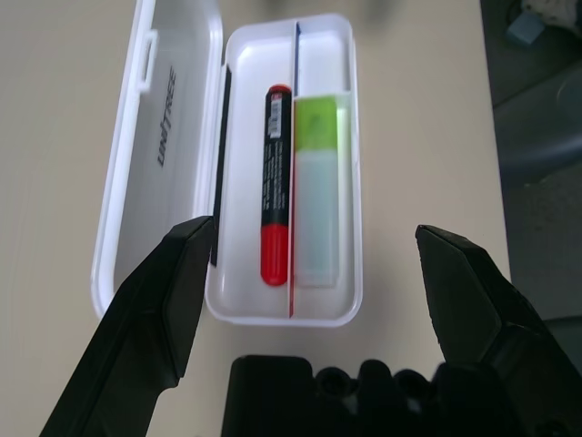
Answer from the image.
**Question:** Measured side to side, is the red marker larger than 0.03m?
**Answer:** No.

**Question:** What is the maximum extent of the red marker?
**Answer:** 0.126m.

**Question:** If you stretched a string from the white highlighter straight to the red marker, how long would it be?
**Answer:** 0.034m.

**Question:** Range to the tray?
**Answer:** 0.245m.

